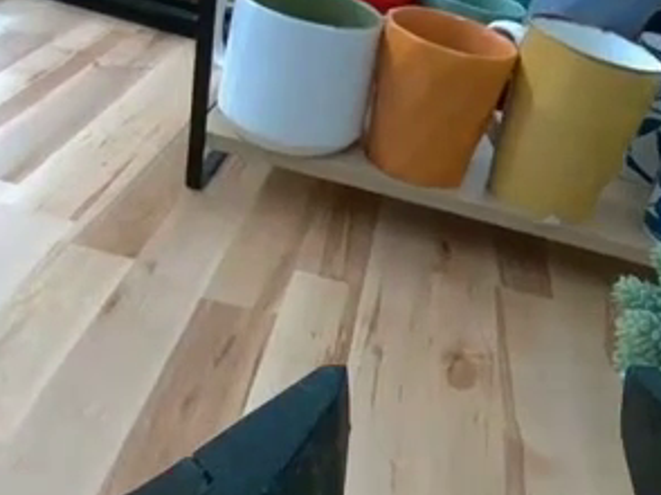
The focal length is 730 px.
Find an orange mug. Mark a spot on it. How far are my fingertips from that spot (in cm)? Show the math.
Where the fingertips would meet: at (496, 401), depth ≈ 11.0 cm
Orange mug: at (441, 61), depth ≈ 44.3 cm
Ahead = object depth − fingertip depth = 44.3 − 11.0 = 33.3 cm
Right of the fingertips ≈ -0.3 cm
Down from the fingertips ≈ -14.8 cm
Total distance = √(ahead² + right² + down²) = √(33.3² + (-0.3)² + (-14.8)²) = 36.4 cm
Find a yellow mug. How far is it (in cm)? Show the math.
Location: (587, 75)
Opposite edges: (576, 23), (576, 221)
Apparent span = 221 − 23 = 198 px
Physical span ≈ 13.2 cm
Distance from the camera = focal length × physical span ÷ apparent span = 730 × 13.2 ÷ 198 = 48.7 cm
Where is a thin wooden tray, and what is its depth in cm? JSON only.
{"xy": [612, 235], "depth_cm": 51.9}
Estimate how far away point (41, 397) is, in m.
0.33
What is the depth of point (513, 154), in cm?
49.7
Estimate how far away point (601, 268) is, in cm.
57.4
